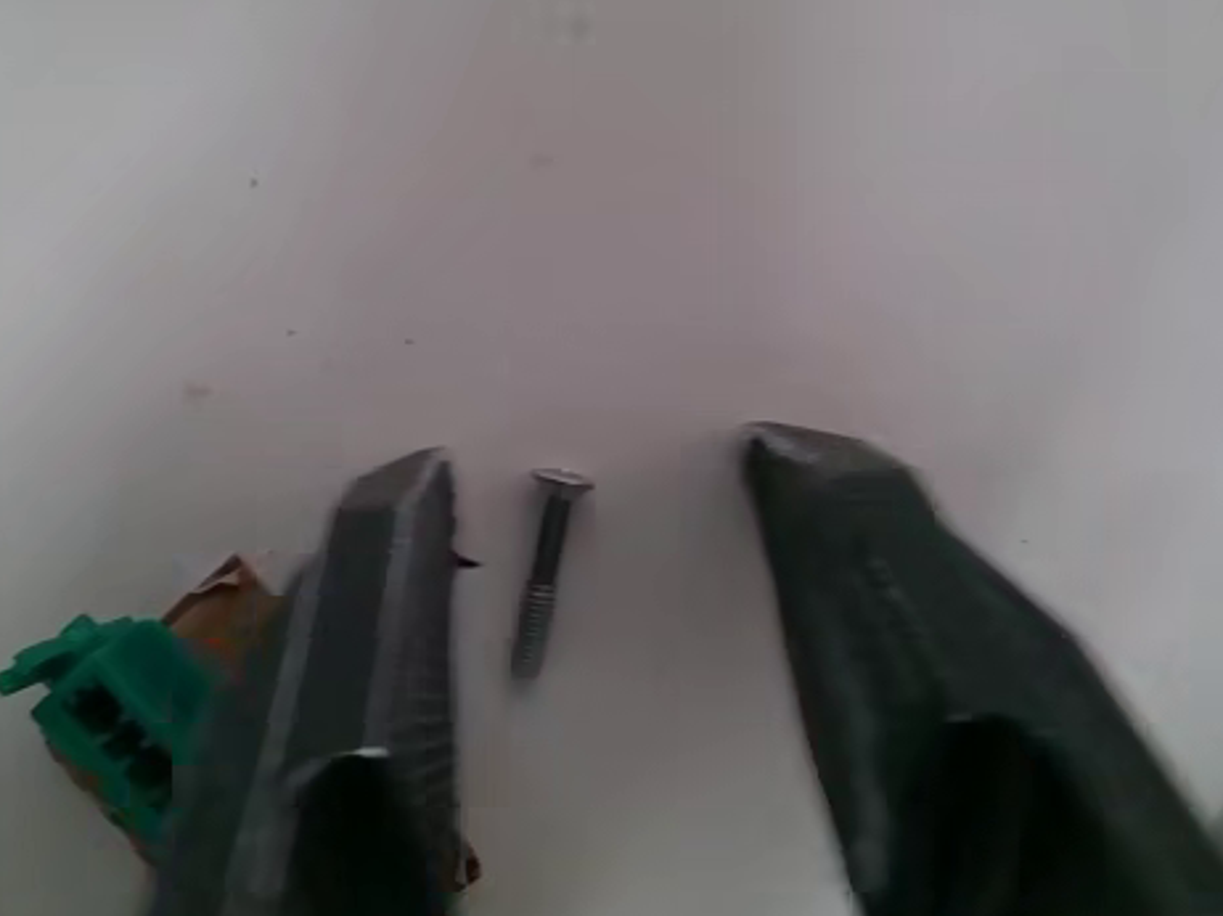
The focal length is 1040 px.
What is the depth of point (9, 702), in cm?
10.0
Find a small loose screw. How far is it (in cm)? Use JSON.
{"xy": [551, 565], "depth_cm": 9.8}
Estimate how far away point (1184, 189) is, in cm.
9.7
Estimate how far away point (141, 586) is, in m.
0.101
